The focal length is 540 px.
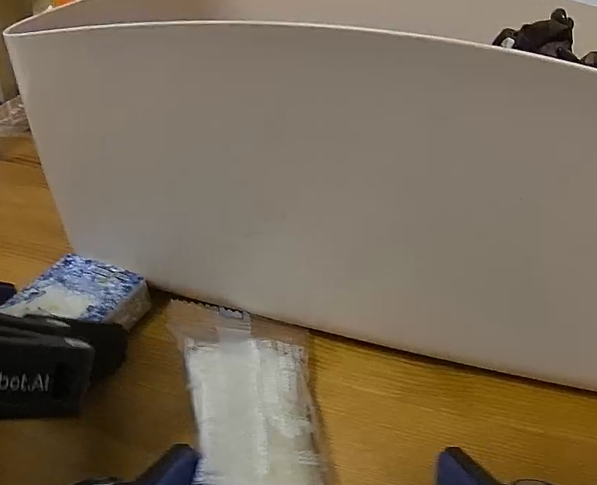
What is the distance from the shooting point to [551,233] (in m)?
0.139

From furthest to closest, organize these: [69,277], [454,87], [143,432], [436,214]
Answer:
[69,277] → [143,432] → [436,214] → [454,87]

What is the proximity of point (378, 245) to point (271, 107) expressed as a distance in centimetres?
5.2

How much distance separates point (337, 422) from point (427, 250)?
6.5 cm

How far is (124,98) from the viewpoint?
16.4 cm

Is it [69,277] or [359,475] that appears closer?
[359,475]

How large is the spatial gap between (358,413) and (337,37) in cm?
12.0

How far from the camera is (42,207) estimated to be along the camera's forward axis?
31.0cm

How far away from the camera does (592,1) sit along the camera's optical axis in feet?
1.287

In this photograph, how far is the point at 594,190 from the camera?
0.127 meters

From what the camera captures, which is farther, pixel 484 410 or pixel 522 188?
pixel 484 410

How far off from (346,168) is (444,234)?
34 mm

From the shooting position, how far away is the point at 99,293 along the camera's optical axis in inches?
8.18

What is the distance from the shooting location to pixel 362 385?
0.188m

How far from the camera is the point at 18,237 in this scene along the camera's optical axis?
0.282 meters

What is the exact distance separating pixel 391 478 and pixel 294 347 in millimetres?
58

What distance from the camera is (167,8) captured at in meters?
0.299

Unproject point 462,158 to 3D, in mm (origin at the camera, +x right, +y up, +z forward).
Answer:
(42, 23, 136)

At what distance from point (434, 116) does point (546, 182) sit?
3.4 cm

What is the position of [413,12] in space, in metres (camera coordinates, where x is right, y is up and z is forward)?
(0.067, 0.141, 0.305)

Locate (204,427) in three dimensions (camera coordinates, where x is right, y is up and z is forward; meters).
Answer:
(-0.028, -0.053, 0.151)

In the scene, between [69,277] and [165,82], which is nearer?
[165,82]

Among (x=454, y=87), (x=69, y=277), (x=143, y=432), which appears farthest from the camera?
(x=69, y=277)
